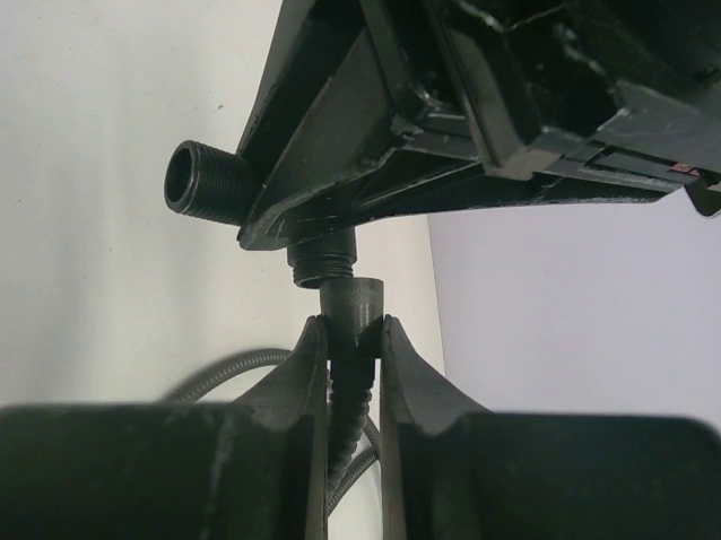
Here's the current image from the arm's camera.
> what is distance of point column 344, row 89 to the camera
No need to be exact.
8 centimeters
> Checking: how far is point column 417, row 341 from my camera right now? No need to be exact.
62 centimeters
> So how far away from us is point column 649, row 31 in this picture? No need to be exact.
7 centimeters
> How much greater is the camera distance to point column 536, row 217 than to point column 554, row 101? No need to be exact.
58 centimeters
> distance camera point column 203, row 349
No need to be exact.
31 centimeters
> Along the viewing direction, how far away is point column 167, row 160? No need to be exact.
30 centimeters
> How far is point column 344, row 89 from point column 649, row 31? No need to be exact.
5 centimeters
